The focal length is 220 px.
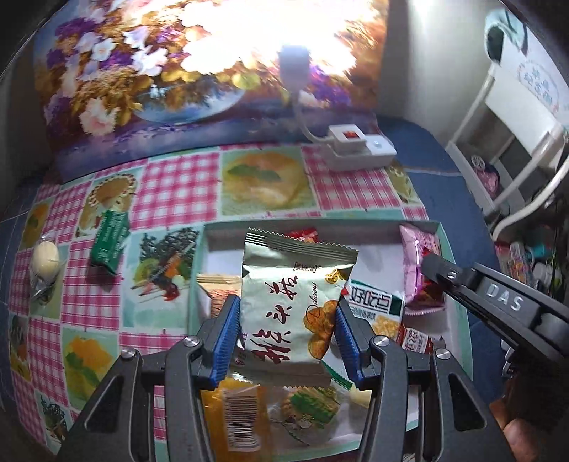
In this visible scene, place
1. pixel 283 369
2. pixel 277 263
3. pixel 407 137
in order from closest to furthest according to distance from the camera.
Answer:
pixel 283 369 → pixel 277 263 → pixel 407 137

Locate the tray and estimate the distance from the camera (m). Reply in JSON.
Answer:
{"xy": [459, 313], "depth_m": 0.193}

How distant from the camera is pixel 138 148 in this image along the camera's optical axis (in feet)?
0.889

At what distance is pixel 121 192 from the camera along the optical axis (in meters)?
0.256

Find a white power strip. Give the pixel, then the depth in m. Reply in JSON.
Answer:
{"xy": [359, 148], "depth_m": 0.267}

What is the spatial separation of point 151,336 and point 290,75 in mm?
301

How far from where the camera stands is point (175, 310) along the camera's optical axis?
197mm

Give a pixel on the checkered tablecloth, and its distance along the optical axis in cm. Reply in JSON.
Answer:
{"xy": [174, 188], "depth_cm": 26.1}

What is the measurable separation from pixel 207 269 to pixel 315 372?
156mm

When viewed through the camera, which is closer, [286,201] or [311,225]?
[311,225]

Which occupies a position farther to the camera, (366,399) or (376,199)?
(376,199)

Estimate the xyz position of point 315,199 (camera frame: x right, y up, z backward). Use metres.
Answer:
(0.040, 0.056, -0.268)

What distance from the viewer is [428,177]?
0.314 m

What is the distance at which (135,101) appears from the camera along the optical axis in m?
0.211

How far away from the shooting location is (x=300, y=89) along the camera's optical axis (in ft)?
0.616

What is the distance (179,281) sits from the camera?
8.30 inches

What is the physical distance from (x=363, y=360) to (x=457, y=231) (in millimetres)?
324

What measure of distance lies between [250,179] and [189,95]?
15.6 cm

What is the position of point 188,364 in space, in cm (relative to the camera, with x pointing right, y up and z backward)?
(-3.4, -4.3, -6.4)

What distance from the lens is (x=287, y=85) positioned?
0.180m
